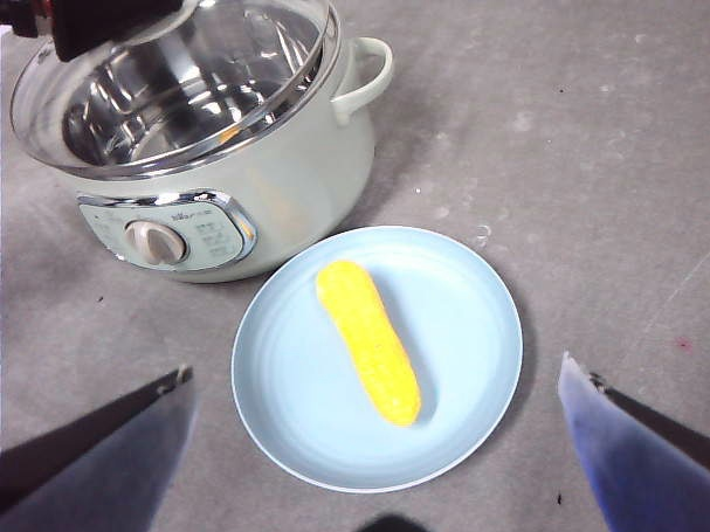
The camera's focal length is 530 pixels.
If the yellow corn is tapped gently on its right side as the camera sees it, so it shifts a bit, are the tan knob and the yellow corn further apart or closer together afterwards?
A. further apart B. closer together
B

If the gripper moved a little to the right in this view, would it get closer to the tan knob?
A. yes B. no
B

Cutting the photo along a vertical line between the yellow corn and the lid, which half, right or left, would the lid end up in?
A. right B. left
B

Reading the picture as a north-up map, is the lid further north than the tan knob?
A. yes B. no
A

